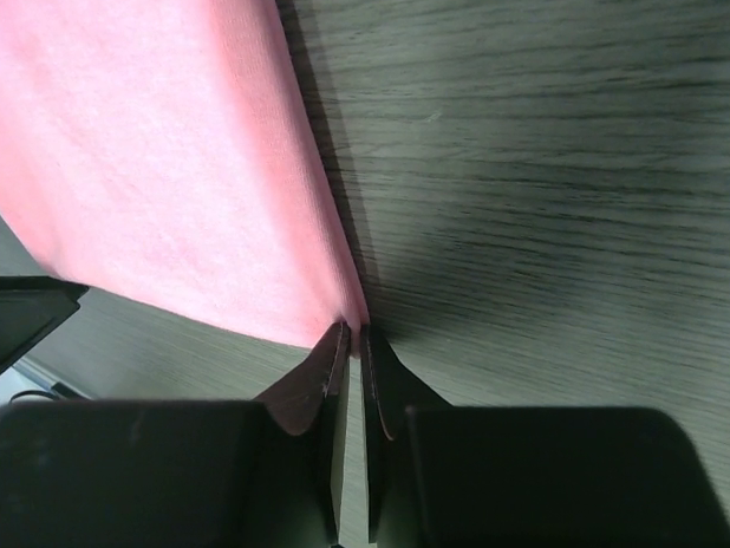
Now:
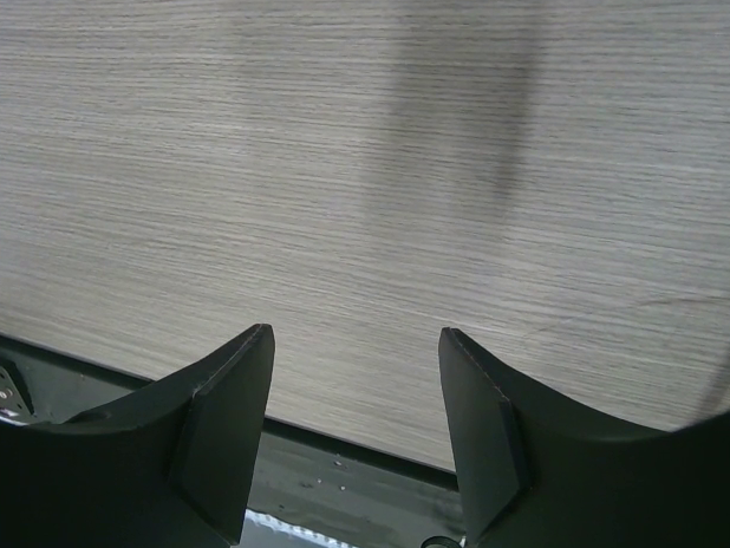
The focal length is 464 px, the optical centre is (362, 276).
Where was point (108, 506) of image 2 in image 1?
on the gripper
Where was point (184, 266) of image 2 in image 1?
hidden
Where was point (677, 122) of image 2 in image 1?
out of view
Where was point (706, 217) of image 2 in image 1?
out of view
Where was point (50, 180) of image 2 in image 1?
[149, 340]
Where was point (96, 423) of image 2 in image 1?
on the gripper
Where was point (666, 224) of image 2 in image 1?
out of view
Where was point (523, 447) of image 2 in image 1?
on the gripper
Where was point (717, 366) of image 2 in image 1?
out of view
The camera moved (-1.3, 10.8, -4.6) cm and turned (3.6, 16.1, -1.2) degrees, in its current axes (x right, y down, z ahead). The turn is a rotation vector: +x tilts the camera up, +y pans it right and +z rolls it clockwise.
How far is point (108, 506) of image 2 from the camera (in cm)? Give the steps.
Match in image 1: it moves with the camera, so can't triangulate
Estimated depth ≈ 5.8 cm
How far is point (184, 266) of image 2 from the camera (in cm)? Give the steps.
Match in image 1: hidden, so can't triangulate
Estimated depth ≈ 27.1 cm
